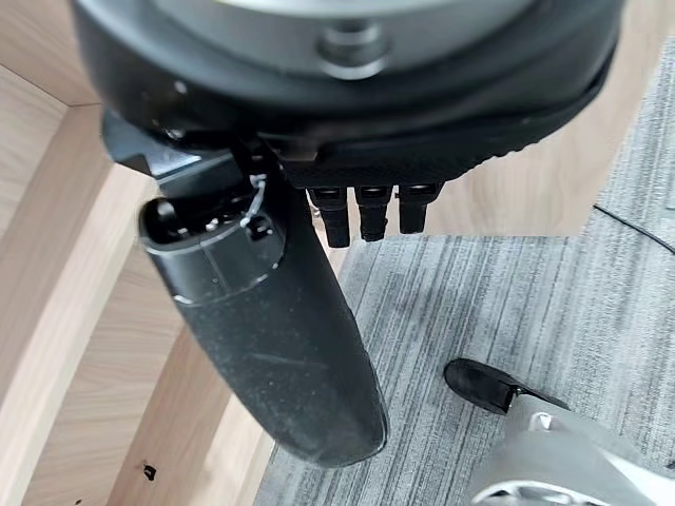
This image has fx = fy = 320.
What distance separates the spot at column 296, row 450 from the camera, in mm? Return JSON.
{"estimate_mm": 100}
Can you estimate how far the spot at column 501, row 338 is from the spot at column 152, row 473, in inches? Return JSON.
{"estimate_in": 29.2}
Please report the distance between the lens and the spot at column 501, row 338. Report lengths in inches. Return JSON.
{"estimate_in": 21.6}
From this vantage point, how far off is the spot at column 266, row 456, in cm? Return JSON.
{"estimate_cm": 62.8}
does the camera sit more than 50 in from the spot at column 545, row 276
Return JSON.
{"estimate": false}
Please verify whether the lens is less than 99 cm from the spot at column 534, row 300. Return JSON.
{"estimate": true}
